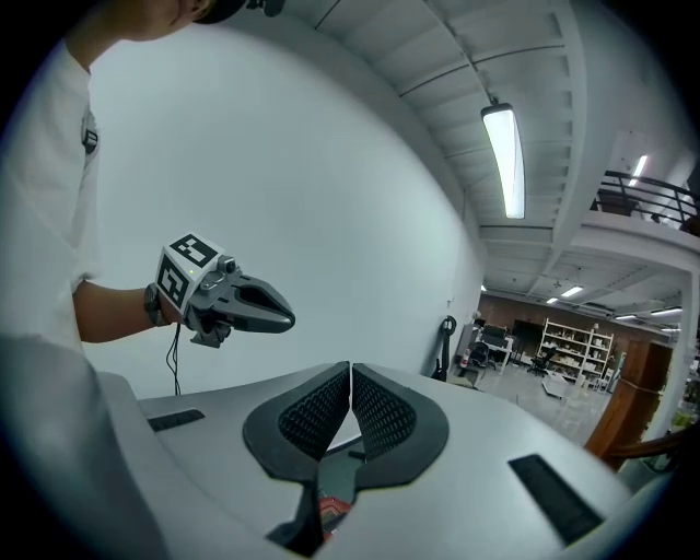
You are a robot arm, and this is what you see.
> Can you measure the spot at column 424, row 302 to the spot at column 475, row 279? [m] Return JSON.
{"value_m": 1.71}
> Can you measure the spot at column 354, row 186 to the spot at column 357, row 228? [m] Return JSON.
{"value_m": 0.19}
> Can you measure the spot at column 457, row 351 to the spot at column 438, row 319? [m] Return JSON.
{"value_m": 1.29}
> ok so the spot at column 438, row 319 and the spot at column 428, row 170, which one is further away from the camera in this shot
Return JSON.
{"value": "spot at column 438, row 319"}
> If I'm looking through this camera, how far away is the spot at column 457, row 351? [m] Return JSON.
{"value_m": 2.16}
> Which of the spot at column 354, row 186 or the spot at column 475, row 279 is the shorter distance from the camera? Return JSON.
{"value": "spot at column 354, row 186"}
